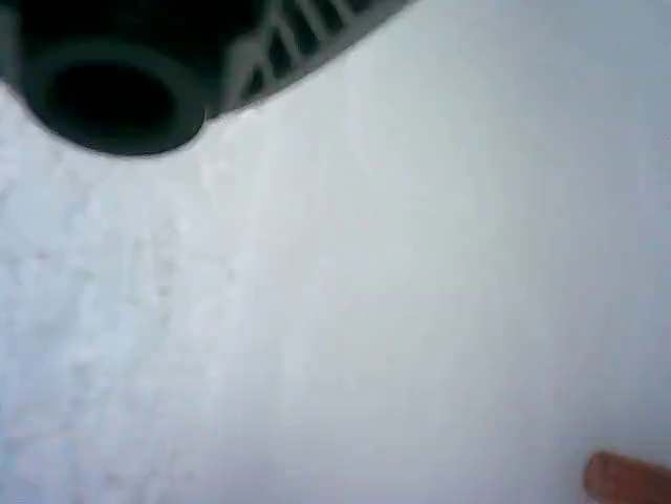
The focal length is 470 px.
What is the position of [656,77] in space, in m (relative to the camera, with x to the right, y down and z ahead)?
(0.127, -0.072, 0.193)

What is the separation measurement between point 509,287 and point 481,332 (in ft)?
0.087

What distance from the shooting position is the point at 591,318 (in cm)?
22.9

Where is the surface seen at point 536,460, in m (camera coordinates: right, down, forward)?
(0.103, 0.113, 0.258)

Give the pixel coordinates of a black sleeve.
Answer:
[110,100]

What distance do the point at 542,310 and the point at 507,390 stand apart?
0.047 meters

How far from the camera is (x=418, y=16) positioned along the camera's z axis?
187 mm

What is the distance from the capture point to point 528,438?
25.3 cm

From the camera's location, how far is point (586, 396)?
0.798ft

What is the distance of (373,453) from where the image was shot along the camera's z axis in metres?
0.259

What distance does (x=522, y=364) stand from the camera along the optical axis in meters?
0.238

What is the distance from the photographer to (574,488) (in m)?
0.263

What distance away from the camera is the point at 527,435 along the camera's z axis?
0.252 metres

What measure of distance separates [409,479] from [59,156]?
24.0cm
